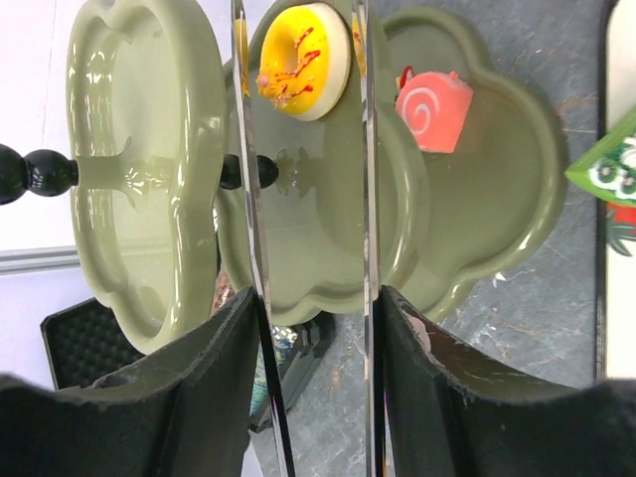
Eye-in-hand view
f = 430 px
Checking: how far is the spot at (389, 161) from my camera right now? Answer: 0.23 meters
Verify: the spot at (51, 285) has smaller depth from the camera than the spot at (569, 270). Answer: no
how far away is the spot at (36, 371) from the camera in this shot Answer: 0.66 meters
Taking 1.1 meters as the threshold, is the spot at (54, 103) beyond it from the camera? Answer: no
